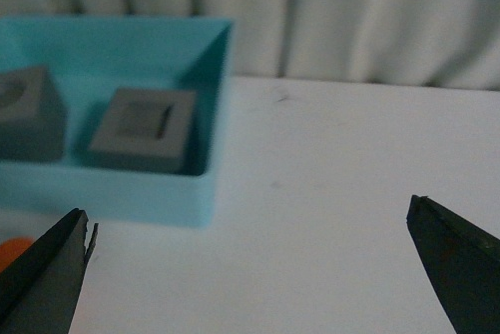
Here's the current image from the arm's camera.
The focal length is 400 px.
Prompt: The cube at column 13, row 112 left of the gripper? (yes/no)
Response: Yes.

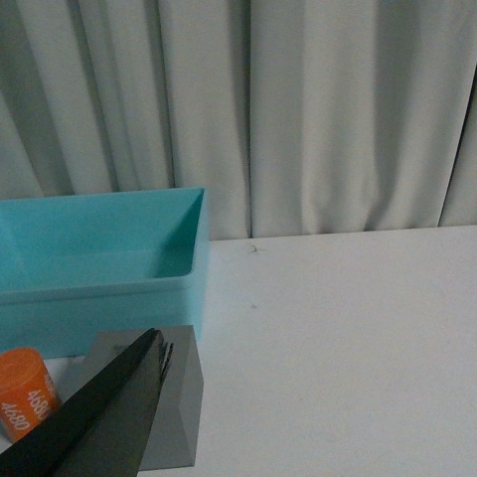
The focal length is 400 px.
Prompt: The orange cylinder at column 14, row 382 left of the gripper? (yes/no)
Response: Yes.

